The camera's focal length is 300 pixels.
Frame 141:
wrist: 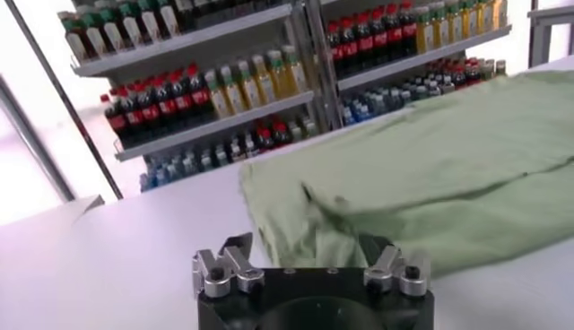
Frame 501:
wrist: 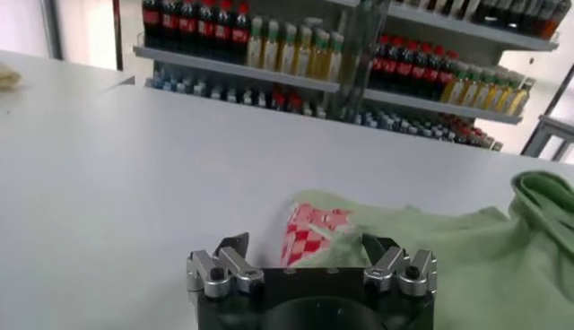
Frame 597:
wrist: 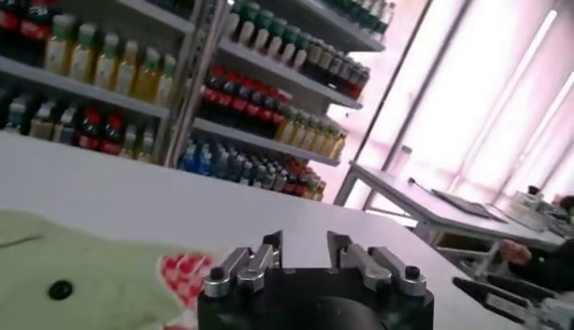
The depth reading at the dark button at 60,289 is 0.24 m.
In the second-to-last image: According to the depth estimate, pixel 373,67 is 1.34 m from the camera.
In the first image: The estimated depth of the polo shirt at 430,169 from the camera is 0.35 m.
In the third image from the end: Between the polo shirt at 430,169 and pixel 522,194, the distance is 0.09 m.
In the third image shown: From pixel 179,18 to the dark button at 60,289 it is 1.16 m.
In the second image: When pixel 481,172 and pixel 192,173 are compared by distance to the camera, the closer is pixel 192,173.
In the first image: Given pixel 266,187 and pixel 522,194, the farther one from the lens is pixel 266,187.
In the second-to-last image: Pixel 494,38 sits 1.34 m from the camera.
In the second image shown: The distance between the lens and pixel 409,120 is 1.62 m.
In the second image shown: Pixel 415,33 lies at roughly 1.59 m from the camera.
